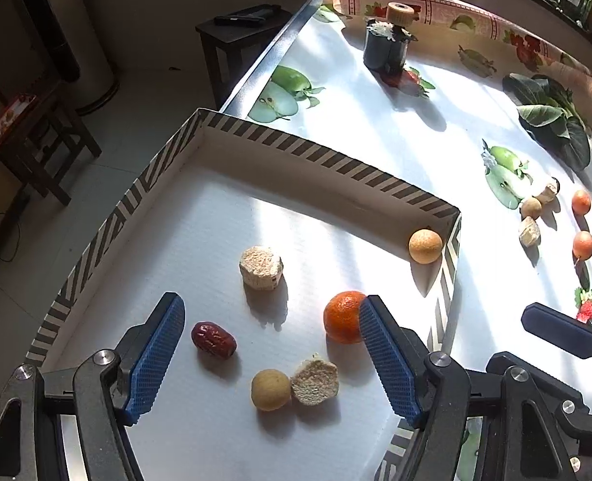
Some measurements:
- Which is at a greater distance from the camera, pixel x=56, y=281 or the red date at x=213, y=339?
- pixel x=56, y=281
- The red date at x=213, y=339 is how far from the cork lid at x=400, y=13? Measure in centimetres.
- 37.6 cm
- Estimate the camera's range to the tangerine at x=344, y=316. Measure in centimetres.
- 16.9 cm
- I want to know how far pixel x=440, y=338 is from the camera. Measure in centimetres.
- 15.9 cm
- camera to pixel x=107, y=102 distance pls
Measure in centimetres.
- 139.5 cm
